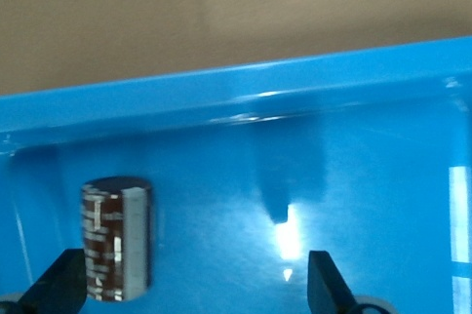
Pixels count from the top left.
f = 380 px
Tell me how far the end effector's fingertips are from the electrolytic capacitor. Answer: 4.4 cm
